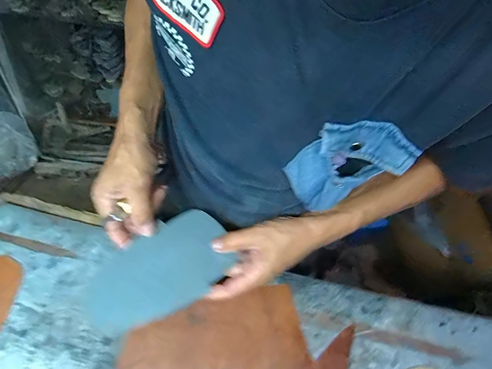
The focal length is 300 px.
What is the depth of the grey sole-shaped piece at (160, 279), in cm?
34.7
